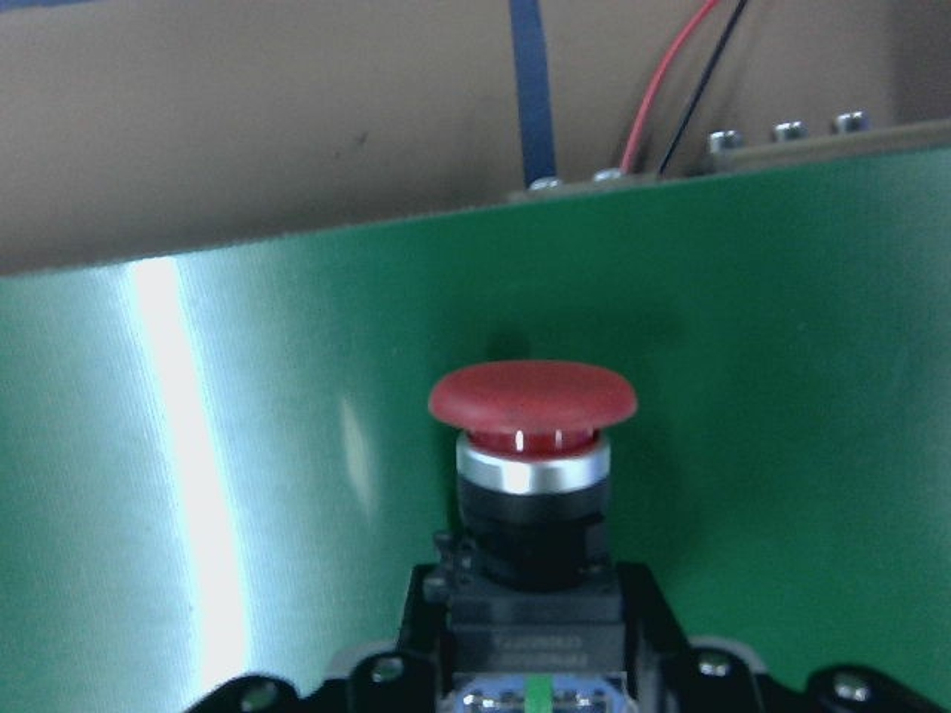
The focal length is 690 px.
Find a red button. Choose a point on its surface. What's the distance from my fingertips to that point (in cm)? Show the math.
Where the fingertips would meet: at (529, 605), depth: about 16.0 cm
Red button: at (537, 409), depth: about 13.7 cm
Ahead = object depth - fingertip depth = 13.7 - 16.0 = -2.3 cm
Right of the fingertips: about 0.0 cm
Down from the fingertips: about -4.7 cm
Total distance = sqrt(ahead^2 + right^2 + down^2) = sqrt((-2.3)^2 + 0.0^2 + (-4.7)^2) = 5.2 cm
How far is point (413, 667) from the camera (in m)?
0.113
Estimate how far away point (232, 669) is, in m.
0.176
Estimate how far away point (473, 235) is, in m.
0.157
